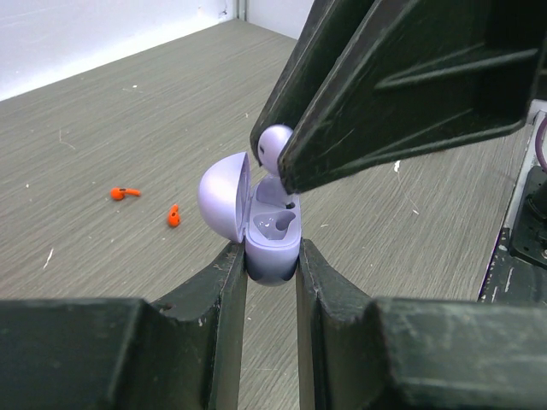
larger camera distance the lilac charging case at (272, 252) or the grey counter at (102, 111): grey counter
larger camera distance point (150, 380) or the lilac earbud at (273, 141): lilac earbud at (273, 141)
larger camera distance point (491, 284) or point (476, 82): point (491, 284)
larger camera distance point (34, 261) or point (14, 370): point (34, 261)
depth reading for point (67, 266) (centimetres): 33.4
